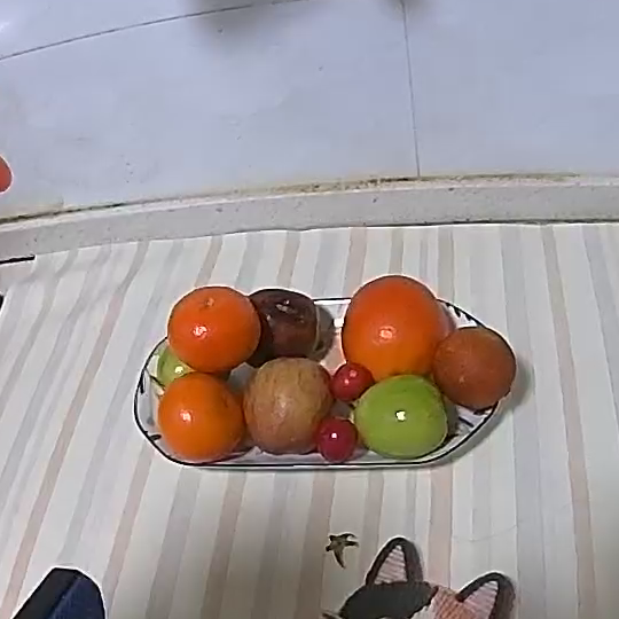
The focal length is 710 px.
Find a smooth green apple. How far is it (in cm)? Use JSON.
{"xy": [402, 416], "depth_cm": 45.0}
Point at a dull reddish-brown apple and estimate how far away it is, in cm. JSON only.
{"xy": [287, 405], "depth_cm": 45.9}
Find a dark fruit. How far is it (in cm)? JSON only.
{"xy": [287, 324], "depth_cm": 50.5}
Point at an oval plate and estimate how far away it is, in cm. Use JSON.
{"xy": [473, 422], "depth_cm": 48.7}
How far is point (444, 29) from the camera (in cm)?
51.5
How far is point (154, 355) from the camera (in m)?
0.545
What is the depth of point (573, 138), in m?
0.586
